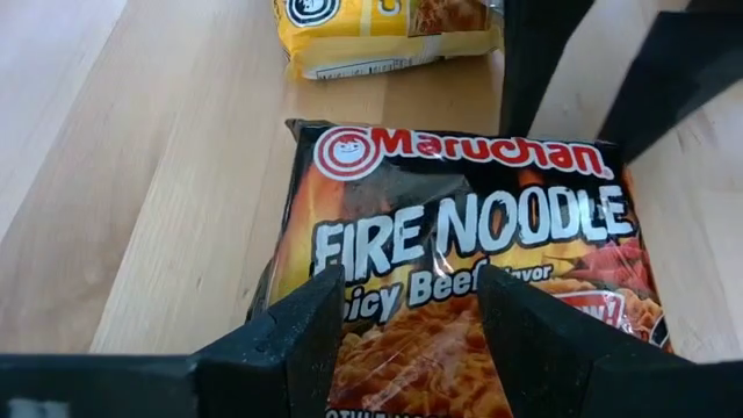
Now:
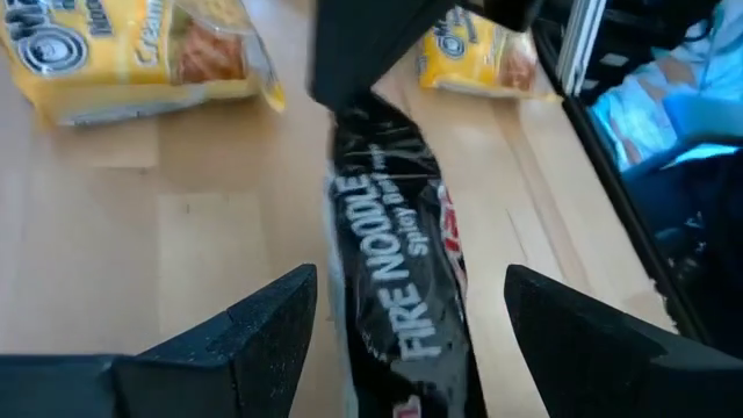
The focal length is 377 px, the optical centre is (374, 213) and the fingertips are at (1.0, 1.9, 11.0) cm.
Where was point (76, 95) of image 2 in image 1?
[323, 46]
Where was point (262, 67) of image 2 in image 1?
[502, 16]
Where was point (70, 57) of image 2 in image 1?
[325, 8]
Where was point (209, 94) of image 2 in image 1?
[443, 49]
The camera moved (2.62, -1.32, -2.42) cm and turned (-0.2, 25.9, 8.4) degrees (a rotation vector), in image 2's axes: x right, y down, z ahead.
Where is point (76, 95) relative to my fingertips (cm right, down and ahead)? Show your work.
Match in image 1: (323, 46)
Lens distortion: small
Corrected for the turn = (323, 46) rotated by (0.2, -25.9, -8.4) degrees = (92, 35)
Parallax in y = 35 - 95 = -60 px
Pixels from centre = 35 - 213 = -178 px
Depth = (focal length · move down - pixels from centre · move ahead) / parallax = (377 · (-1.32) - (-178) · (-2.42)) / (-60) = (-497.64 - 430.76) / (-60) = -928.4 / (-60) = 15.5 cm
Right of the camera ≈ -12.5 cm
Down from the camera ≈ -4.9 cm
Offset = (right, down, depth) - fingertips = (-12.5, -4.9, 15.5) - (1.0, 1.9, 11.0) = (-13.5, -6.8, 4.5) cm
If I closed now, would that point be between the fingertips? no
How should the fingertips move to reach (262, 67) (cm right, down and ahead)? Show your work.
Match in image 1: (502, 16)
Lens distortion: small
Corrected for the turn = (502, 16) rotated by (0.2, -25.9, -8.4) degrees = (298, 17)
Parallax in y = 17 - 67 = -50 px
Pixels from centre = 17 - 213 = -196 px
Depth = (focal length · move down - pixels from centre · move ahead) / parallax = (377 · (-1.32) - (-196) · (-2.42)) / (-50) = (-497.64 - 474.32) / (-50) = -971.96 / (-50) = 19.4 cm
Right of the camera = (x - centre x) · depth / focal length = (262 - 374) · 19.4 / 377 = -5.8 cm
Down from the camera = (y - centre y) · depth / focal length = (67 - 213) · 19.4 / 377 = -7.5 cm
Offset = (right, down, depth) - fingertips = (-5.8, -7.5, 19.4) - (1.0, 1.9, 11.0) = (-6.8, -9.4, 8.4) cm
If I closed now, would that point be between the fingertips? no
